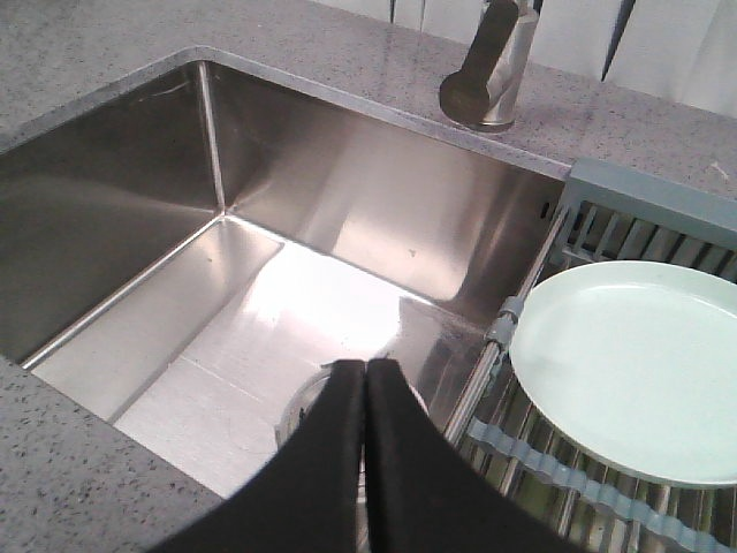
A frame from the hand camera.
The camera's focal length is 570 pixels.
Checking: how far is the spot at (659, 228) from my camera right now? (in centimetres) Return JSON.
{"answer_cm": 42.6}
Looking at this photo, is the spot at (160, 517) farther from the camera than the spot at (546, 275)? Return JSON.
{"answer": false}
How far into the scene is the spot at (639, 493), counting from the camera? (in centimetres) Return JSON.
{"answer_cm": 32.6}
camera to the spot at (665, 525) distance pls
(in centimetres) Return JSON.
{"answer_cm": 31.2}
